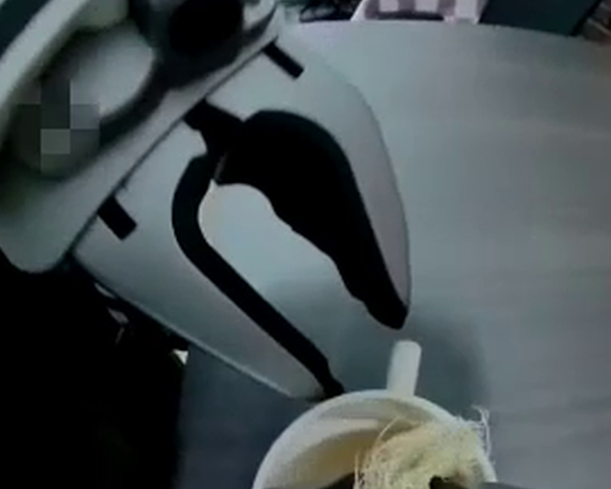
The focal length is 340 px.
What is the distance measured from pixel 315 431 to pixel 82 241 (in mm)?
101

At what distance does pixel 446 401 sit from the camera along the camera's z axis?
0.192 m

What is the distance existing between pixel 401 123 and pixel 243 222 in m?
0.226

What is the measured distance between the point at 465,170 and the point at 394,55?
13.22 inches

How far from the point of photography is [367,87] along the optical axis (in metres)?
0.481

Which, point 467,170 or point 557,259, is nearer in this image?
point 557,259

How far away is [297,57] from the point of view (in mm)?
118

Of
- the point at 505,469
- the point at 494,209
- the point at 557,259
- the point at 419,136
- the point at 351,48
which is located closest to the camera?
the point at 505,469

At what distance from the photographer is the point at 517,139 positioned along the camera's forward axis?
1.181 feet

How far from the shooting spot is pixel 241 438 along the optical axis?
20.4 centimetres

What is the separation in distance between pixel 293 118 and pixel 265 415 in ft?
0.591

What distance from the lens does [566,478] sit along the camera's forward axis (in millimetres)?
139

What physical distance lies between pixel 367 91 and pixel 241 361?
453mm

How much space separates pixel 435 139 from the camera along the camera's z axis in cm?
37.5

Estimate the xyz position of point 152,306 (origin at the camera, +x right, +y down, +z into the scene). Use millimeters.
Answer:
(-46, 17, 101)

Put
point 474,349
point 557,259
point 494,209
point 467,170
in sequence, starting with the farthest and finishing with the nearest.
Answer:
1. point 467,170
2. point 494,209
3. point 557,259
4. point 474,349

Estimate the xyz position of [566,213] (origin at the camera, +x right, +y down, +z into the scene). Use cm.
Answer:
(24.9, -4.0, 27.3)

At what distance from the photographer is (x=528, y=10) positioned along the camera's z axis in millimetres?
873

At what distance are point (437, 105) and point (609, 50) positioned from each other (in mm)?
622

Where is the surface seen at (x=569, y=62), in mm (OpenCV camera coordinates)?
(482, -385, 520)

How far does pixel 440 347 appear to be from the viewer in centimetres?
21.6

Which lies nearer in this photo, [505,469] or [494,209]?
[505,469]

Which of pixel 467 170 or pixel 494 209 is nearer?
pixel 494 209
